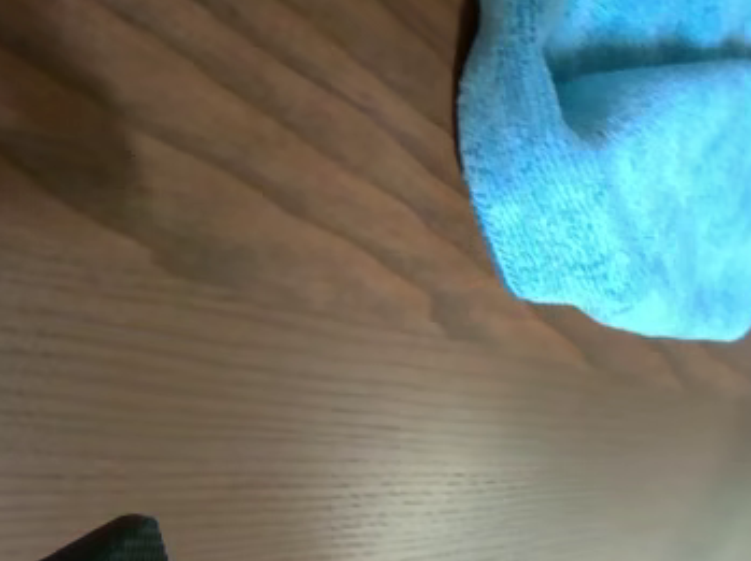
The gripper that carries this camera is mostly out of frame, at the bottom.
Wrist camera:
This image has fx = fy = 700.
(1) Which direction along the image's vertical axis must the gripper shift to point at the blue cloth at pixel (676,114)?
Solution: Up.
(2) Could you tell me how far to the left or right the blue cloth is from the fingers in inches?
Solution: 2.5 inches right.
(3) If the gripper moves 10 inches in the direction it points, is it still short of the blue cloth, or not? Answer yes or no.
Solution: No.
